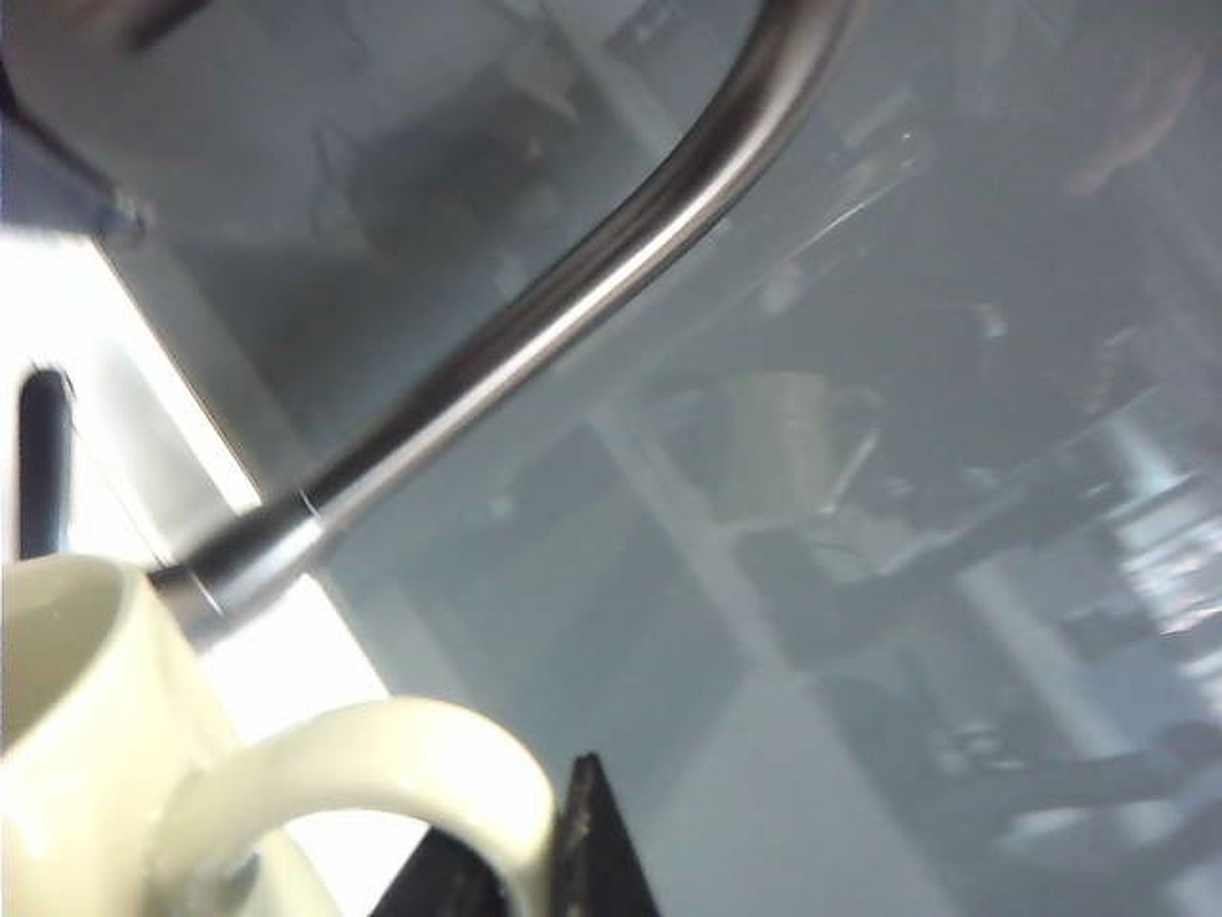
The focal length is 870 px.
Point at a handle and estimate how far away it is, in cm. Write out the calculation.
Location: (434, 763)
Endpoints: (171, 805), (554, 807)
Size in the image = √((554 - 171)² + (807 - 805)²) = 383 px
Real size ≈ 3.6 cm
Depth = focal length · real size / size in the image = 870 · 3.6 / 383 = 8.2 cm
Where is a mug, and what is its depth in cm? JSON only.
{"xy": [184, 831], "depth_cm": 7.9}
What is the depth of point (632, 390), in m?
0.349
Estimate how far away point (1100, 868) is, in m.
0.321
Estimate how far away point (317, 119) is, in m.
0.375
